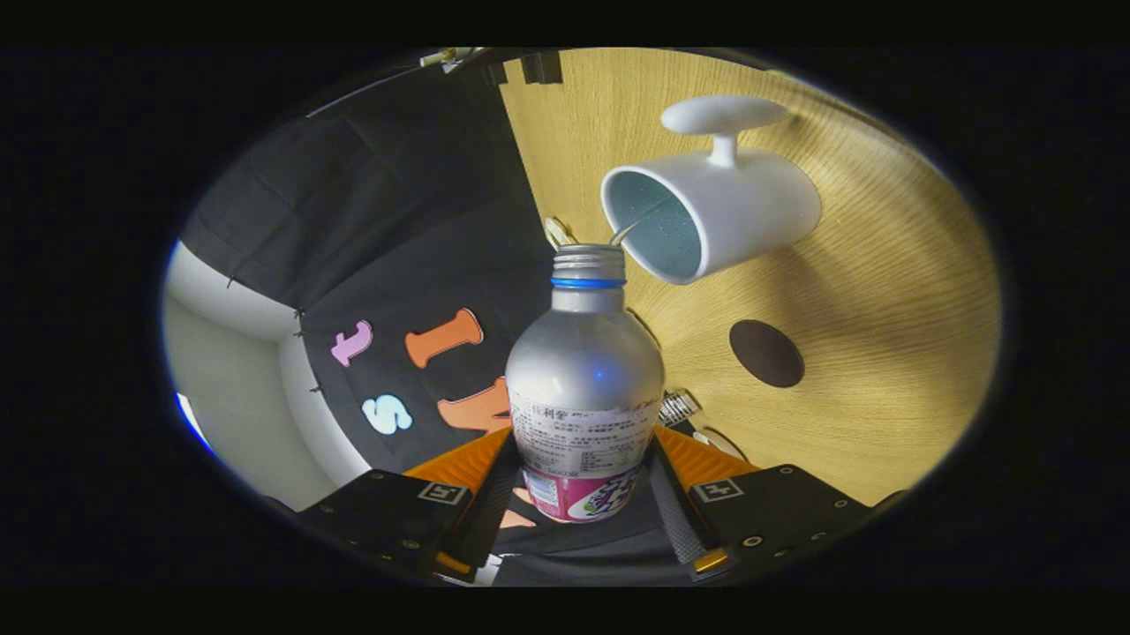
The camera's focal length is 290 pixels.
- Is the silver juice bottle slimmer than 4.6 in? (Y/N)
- Y
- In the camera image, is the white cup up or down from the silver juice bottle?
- up
